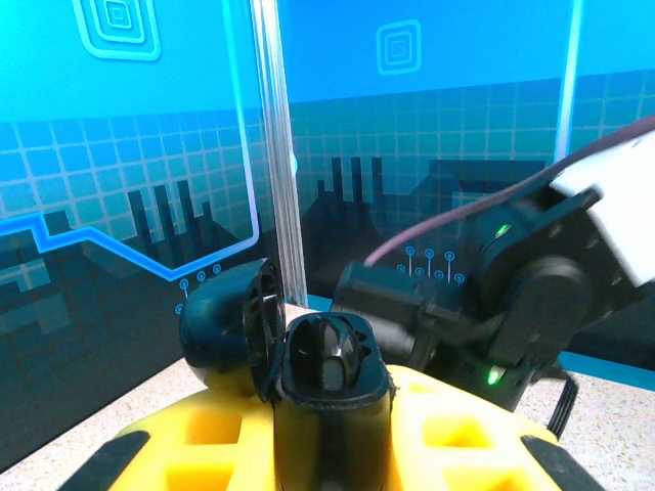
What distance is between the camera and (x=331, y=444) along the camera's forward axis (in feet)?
0.200

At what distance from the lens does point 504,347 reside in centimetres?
19.2

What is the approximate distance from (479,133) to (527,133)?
68mm

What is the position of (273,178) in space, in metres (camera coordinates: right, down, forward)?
(-0.110, -0.136, 0.818)

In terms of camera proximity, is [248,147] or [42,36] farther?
[248,147]

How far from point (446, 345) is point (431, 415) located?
17.0cm

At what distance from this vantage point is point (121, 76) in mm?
552

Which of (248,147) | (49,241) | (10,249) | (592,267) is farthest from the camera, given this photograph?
(248,147)

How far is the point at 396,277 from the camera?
24.4 cm

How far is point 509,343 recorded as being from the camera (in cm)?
19.0

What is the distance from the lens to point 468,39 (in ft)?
1.892

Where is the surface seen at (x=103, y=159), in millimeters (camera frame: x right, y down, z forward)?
(-309, -119, 547)

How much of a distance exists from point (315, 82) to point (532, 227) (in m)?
0.631

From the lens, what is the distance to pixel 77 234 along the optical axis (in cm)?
52.8

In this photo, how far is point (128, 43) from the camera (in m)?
0.555

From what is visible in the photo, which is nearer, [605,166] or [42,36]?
[605,166]

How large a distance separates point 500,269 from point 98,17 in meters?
0.596

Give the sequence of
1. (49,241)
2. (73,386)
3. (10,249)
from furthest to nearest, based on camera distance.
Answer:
(73,386)
(49,241)
(10,249)

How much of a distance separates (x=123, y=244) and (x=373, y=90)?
1.548ft

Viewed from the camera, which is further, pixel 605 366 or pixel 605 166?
pixel 605 366

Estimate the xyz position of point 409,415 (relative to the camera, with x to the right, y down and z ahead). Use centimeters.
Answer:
(1.3, 2.8, 6.4)

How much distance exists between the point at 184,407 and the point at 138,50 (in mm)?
639

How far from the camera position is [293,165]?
81.6 centimetres
